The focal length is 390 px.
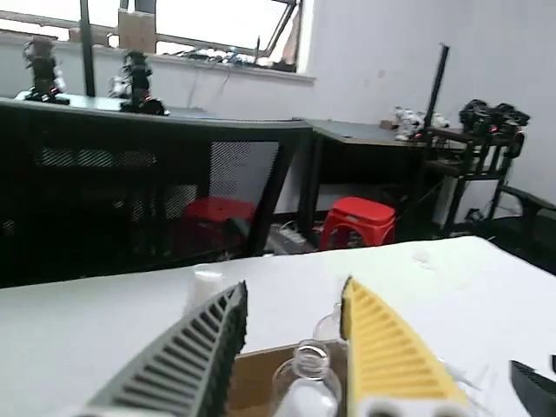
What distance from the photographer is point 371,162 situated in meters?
2.35

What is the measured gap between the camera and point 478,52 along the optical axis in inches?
98.28

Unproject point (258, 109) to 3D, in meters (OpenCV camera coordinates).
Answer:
(-0.117, -0.579, 2.247)

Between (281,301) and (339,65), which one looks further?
(339,65)

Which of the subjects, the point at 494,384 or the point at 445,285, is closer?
the point at 494,384

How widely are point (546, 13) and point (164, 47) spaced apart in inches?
79.48

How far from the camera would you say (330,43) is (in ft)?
7.47

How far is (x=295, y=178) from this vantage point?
90.31 inches

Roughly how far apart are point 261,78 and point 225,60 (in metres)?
0.22

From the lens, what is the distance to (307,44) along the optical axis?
221.9cm

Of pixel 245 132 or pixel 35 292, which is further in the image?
pixel 245 132

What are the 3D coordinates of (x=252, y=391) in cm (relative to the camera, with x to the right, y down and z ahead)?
(-2.0, 13.8, 29.9)

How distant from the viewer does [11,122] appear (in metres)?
0.49

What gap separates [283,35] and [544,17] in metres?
1.40

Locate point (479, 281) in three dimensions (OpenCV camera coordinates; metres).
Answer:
(0.259, 0.091, 0.507)

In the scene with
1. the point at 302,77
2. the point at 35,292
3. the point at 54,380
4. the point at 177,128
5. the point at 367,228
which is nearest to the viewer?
the point at 54,380

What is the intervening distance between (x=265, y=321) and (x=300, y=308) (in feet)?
0.15

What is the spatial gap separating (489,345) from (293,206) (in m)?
1.98

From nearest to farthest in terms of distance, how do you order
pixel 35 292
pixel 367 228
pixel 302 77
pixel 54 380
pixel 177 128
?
pixel 54 380
pixel 35 292
pixel 177 128
pixel 367 228
pixel 302 77

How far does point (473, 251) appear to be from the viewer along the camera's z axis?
585 millimetres

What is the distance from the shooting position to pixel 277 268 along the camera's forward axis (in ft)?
1.67

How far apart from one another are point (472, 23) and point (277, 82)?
4.464 feet

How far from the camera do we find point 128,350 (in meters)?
0.36
